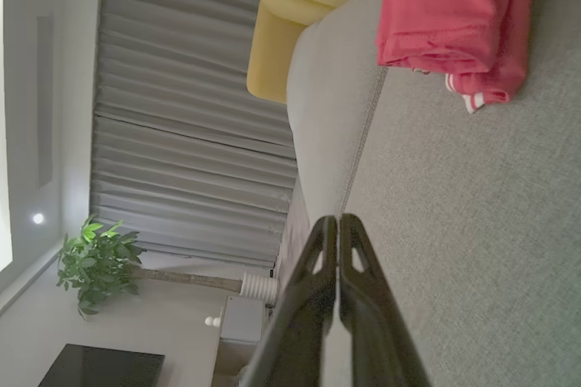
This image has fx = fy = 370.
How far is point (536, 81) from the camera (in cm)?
16.4
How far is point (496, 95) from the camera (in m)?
0.177
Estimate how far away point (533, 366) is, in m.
0.143
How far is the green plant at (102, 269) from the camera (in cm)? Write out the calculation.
Actual span: about 66.2 cm
Edge pixels: (82, 227), (114, 294)
Apparent span = sqrt((114 - 82)^2 + (294 - 227)^2) = 74 px
Distance from the camera = focal length * actual span / apparent span = 370 * 66.2 / 74 = 331.0 cm
